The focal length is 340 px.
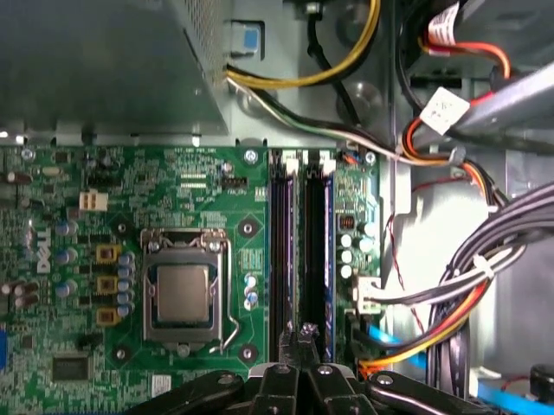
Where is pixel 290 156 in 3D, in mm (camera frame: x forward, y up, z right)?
(208, 33, 9)

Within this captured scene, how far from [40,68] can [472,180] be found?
23.7 cm

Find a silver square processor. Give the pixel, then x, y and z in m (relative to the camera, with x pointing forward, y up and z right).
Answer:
(183, 291), at (0.200, -0.046, -0.054)

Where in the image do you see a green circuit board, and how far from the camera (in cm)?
(131,173), 20.6 cm

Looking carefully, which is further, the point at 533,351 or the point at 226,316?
the point at 533,351

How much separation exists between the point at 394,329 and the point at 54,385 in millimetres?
209

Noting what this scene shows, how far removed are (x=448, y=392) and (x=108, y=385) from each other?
0.611ft

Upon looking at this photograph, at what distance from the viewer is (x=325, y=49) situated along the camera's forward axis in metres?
0.222

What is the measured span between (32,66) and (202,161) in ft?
0.331

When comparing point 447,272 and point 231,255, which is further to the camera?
point 231,255

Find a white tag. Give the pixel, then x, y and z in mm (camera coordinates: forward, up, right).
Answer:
[446, 109], at (137, 41, 68)

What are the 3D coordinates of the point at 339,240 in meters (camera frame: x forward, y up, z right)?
(0.200, -0.017, 0.037)

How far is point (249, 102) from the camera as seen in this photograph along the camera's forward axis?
21.9 centimetres

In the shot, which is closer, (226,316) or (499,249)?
(499,249)

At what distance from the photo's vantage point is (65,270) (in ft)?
0.666

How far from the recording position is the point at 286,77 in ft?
0.724

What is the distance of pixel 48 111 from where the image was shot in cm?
16.8

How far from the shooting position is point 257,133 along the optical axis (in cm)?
21.9

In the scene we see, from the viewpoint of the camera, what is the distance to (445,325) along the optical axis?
0.521 feet

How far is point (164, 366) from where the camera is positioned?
0.204 m
